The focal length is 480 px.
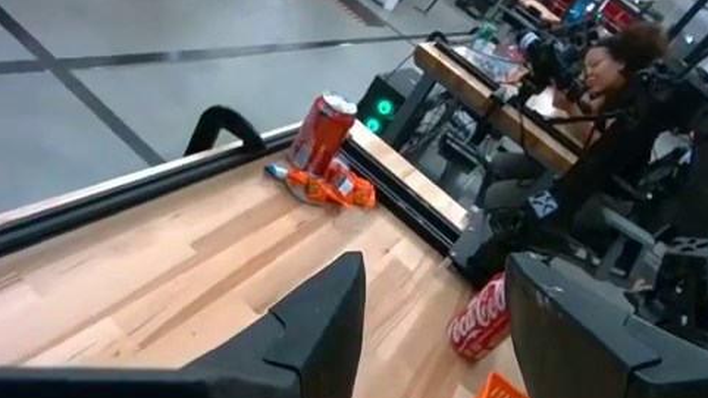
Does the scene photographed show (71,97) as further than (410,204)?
Yes

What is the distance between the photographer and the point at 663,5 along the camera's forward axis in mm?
4541

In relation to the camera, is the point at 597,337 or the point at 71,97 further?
the point at 71,97

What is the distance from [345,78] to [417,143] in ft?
3.244

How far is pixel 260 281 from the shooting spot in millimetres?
551

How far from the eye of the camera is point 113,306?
0.449 metres

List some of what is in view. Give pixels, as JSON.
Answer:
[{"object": "person", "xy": [614, 66]}]

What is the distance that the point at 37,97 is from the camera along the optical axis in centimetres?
184.4

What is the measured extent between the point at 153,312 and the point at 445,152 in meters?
2.503

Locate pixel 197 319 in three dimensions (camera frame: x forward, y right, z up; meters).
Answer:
(0.478, -0.151, -0.117)

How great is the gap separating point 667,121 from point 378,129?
1.877 meters

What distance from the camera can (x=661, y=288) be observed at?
0.484 m

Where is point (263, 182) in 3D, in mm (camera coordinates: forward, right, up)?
(683, -125, 23)

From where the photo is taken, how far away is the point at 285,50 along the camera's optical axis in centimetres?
325.7

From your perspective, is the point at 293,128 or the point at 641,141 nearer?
the point at 641,141

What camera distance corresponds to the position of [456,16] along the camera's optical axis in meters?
5.821

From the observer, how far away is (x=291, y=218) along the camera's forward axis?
0.655m

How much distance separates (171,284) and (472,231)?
49.3 cm
